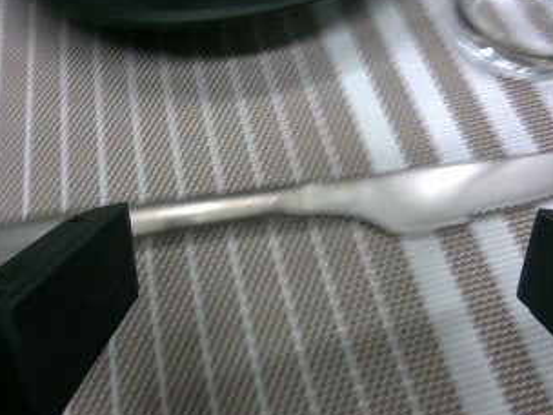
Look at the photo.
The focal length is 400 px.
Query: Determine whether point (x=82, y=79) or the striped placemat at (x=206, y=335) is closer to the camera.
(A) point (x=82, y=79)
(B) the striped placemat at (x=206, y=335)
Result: (B)
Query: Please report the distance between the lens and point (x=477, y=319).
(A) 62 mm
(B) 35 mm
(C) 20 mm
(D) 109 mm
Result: (D)
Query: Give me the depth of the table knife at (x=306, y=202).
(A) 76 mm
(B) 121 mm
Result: (B)
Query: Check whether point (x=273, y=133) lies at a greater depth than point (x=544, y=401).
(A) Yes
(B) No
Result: (A)
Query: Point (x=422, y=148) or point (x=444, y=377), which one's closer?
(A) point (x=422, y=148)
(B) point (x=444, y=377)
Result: (B)
